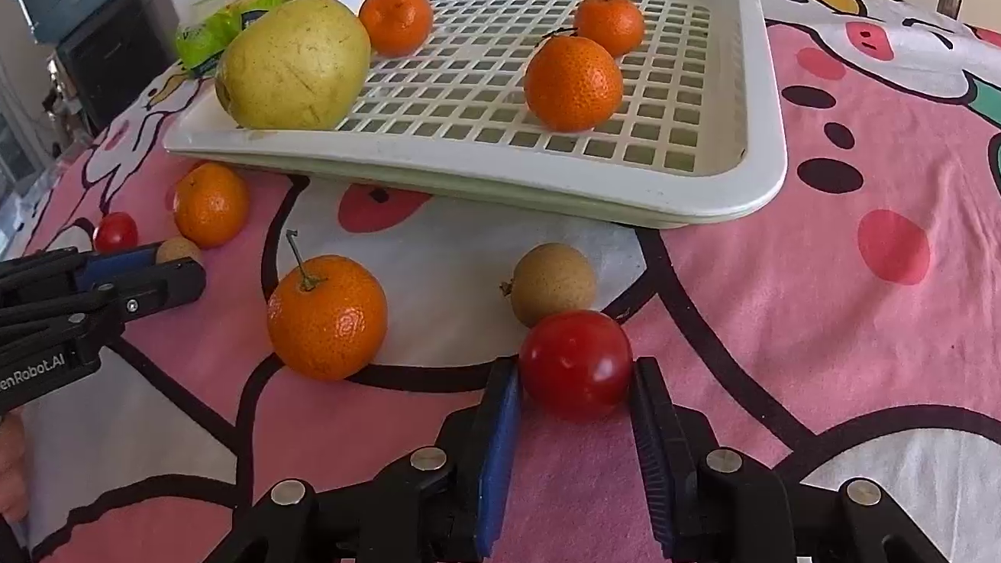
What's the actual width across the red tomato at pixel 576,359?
28 millimeters
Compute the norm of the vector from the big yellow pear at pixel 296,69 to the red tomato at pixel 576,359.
159 millimeters
